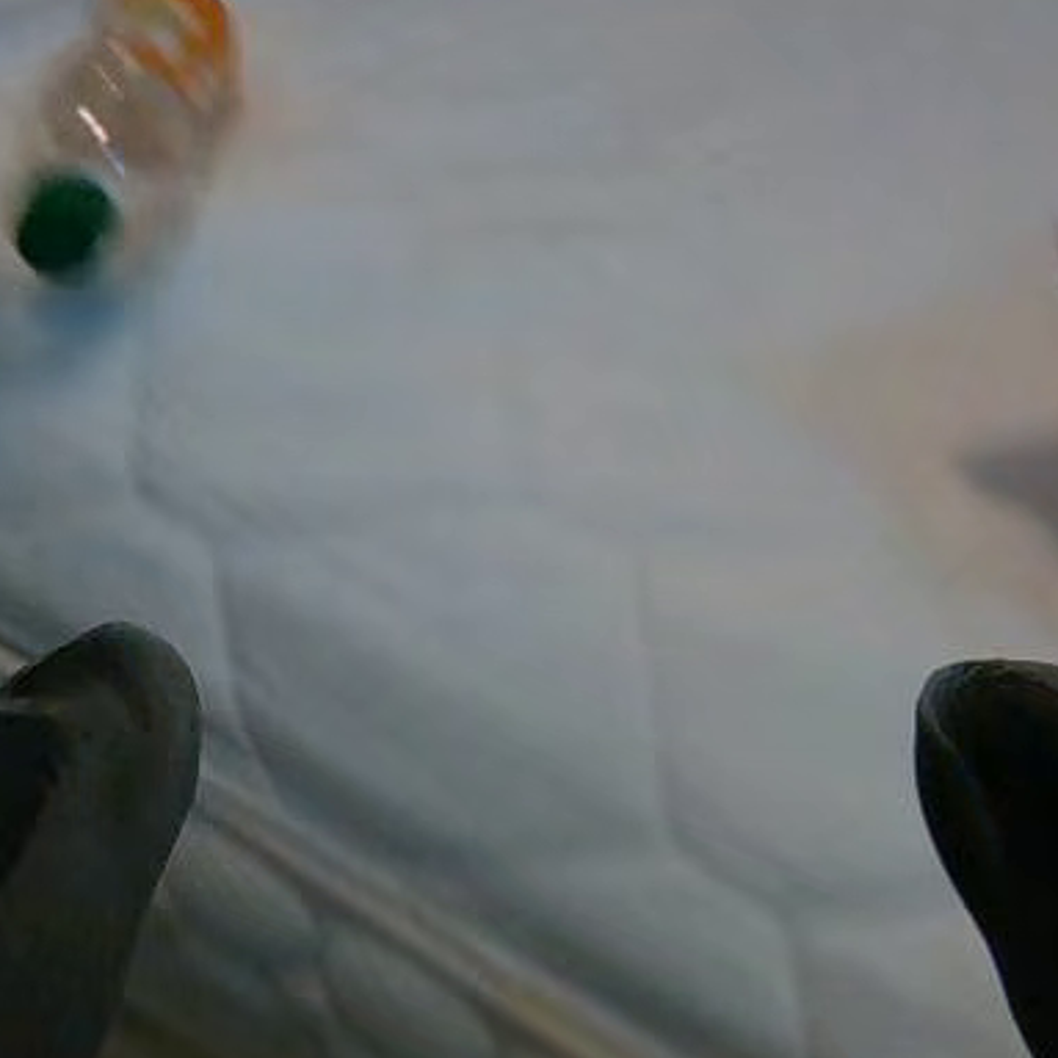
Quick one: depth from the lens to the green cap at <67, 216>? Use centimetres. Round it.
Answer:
Roughly 37 centimetres.
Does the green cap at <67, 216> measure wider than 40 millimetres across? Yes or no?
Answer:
No.
